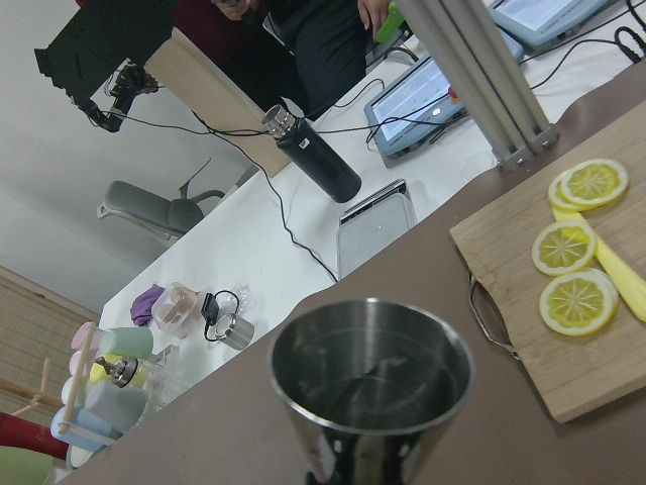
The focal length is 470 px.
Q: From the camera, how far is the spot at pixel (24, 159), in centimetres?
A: About 233 cm from the camera.
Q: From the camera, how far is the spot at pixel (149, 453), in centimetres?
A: About 72 cm from the camera.
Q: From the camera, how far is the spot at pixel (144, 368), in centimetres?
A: About 81 cm from the camera.
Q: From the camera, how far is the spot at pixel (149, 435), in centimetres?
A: About 74 cm from the camera.
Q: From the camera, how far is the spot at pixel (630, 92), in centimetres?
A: About 50 cm from the camera.
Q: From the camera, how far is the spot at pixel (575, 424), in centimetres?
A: About 37 cm from the camera.
